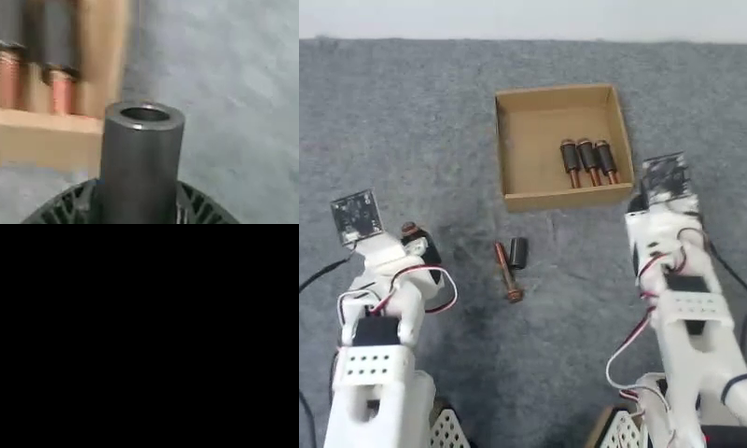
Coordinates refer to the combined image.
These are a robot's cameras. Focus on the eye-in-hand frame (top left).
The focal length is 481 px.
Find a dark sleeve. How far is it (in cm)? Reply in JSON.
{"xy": [137, 174], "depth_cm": 11.1}
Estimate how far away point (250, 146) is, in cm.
22.2
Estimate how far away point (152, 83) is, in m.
0.23
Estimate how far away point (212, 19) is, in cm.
25.7
